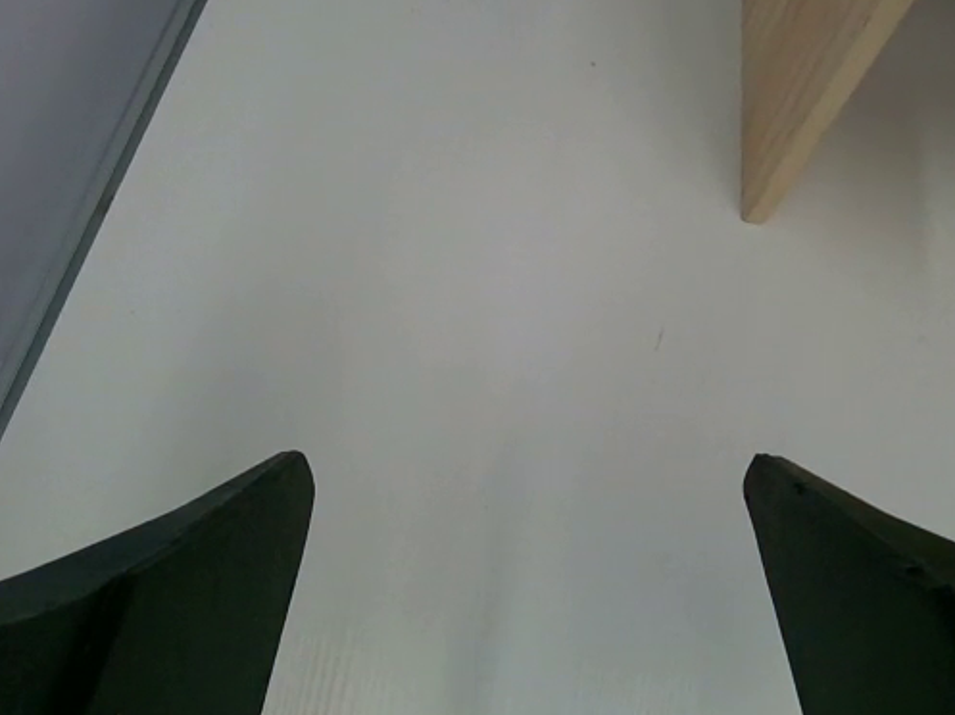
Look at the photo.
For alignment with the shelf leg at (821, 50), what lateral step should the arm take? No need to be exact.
Right: 14 centimeters
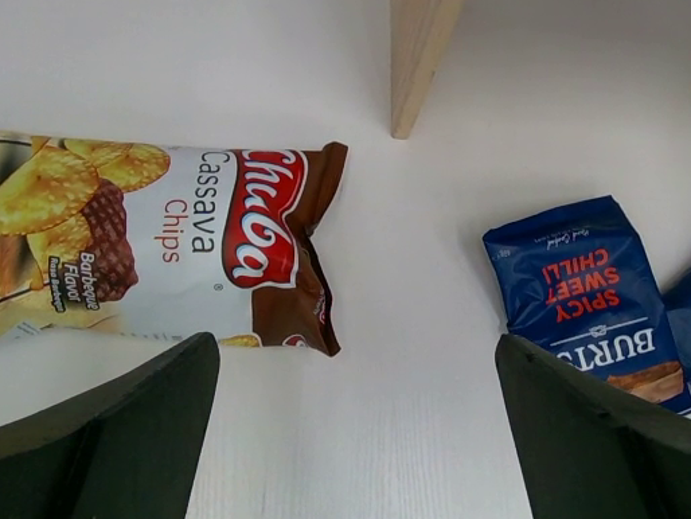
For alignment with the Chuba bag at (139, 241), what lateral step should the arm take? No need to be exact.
Left: 14 centimeters
